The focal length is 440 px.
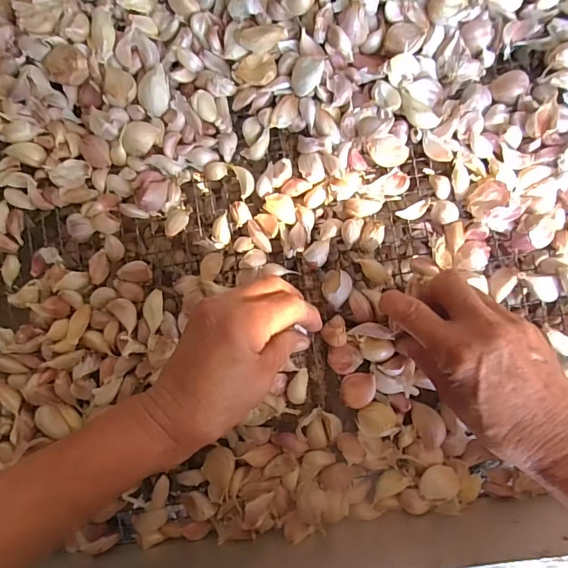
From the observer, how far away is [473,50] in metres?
0.354

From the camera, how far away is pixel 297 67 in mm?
352

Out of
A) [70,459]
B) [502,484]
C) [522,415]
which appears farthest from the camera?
[502,484]

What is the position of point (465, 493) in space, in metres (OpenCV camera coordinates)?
(0.140, 0.161, 0.338)

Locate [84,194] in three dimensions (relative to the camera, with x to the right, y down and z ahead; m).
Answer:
(-0.165, -0.075, 0.364)

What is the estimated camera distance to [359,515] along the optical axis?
346 millimetres

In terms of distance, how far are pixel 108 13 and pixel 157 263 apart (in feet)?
0.690

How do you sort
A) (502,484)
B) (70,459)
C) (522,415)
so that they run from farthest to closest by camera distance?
(502,484)
(522,415)
(70,459)

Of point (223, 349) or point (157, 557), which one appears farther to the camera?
point (157, 557)

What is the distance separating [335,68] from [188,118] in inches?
4.95

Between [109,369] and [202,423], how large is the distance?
141 mm

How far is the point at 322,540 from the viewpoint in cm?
32.9

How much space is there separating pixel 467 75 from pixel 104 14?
0.298 metres

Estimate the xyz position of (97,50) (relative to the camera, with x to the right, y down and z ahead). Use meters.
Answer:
(-0.149, -0.186, 0.350)

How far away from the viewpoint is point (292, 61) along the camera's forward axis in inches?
13.89

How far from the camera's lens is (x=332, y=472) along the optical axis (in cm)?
34.6

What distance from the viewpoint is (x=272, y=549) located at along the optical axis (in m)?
0.328

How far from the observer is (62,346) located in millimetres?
362

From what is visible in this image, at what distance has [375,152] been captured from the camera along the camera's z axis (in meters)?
0.351

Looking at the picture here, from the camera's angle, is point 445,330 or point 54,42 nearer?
point 445,330

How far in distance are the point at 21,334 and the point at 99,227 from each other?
0.365 feet

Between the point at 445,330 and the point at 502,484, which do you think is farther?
the point at 502,484

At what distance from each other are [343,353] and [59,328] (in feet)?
0.763
